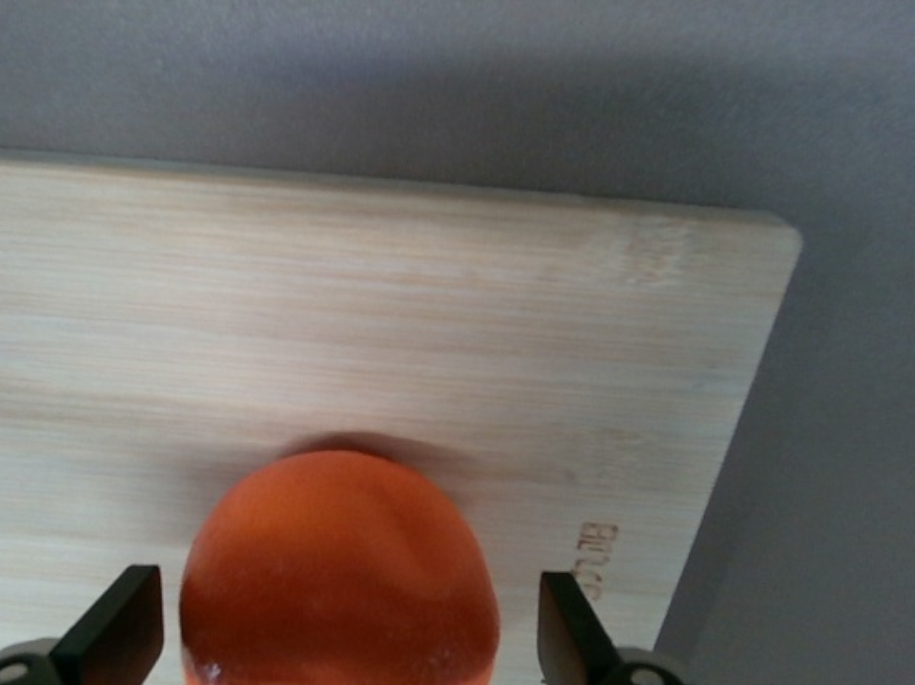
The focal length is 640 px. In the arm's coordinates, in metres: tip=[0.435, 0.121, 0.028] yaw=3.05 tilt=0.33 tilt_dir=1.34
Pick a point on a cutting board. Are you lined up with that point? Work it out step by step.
Cutting board: at (94, 344)
Where the gripper would land: (358, 551)
Error right in the picture ≈ -0.062 m
Error up in the picture ≈ 0.066 m
Picture right, in the arm's axes = (cos(yaw), sin(yaw)) = (cos(3.05), sin(3.05)) = (-0.996, 0.091)
Picture up, in the arm's axes = (-sin(yaw), cos(yaw)) = (-0.091, -0.996)
Move = error right × picture right + error up × picture up = -0.062 × (-0.996, 0.091) + 0.066 × (-0.091, -0.996) = (0.056, -0.071) m
New position = tip + move = (0.435, 0.121) + (0.056, -0.071) = (0.491, 0.050) m
Distance to move = √(0.056² + (-0.071)²) = 0.090 m
Lined up (within 0.02 m)? 0.090 ≥ 0.02, so no
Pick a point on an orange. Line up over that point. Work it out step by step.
Orange: at (341, 621)
Where the gripper would land: (358, 551)
Error right in the picture ≈ 0.003 m
Error up in the picture ≈ 0.026 m, ignoring height (the point only appears below the landing spot because of the viewpoint)
Picture right, in the arm's axes = (cos(yaw), sin(yaw)) = (cos(3.05), sin(3.05)) = (-0.996, 0.091)
Picture up, in the arm's axes = (-sin(yaw), cos(yaw)) = (-0.091, -0.996)
Move = error right × picture right + error up × picture up = 0.003 × (-0.996, 0.091) + 0.026 × (-0.091, -0.996) = (-0.005, -0.026) m
New position = tip + move = (0.435, 0.121) + (-0.005, -0.026) = (0.430, 0.095) m
Distance to move = √((-0.005)² + (-0.026)²) = 0.026 m
Lined up before moving (within 0.02 m)? 0.026 ≥ 0.02, so no
